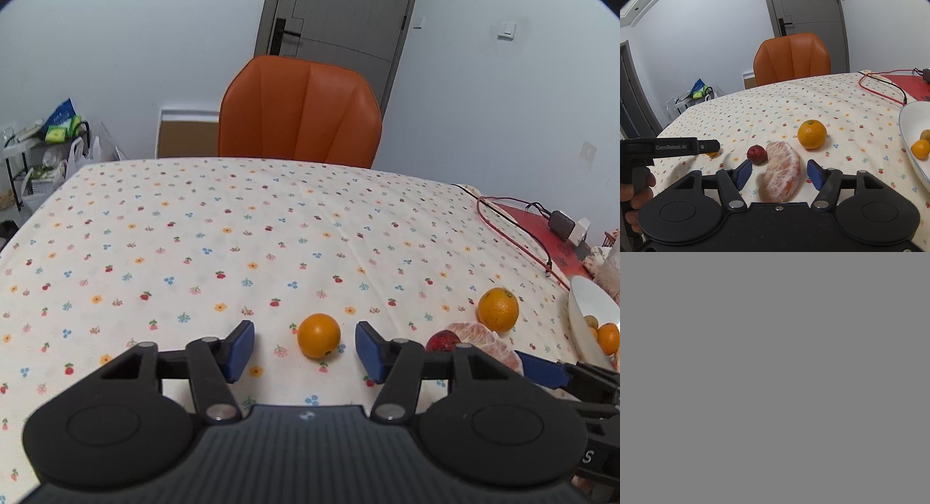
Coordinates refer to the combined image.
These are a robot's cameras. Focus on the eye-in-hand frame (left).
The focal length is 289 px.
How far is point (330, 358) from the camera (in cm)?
16.8
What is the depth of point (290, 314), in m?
0.189
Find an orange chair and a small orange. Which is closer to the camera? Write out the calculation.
Orange chair: pixel (300, 112), depth ≈ 82.8 cm
Small orange: pixel (319, 335), depth ≈ 15.7 cm
Compare the depths: 15.7 < 82.8
Closer to the camera: small orange
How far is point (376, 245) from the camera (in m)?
0.275
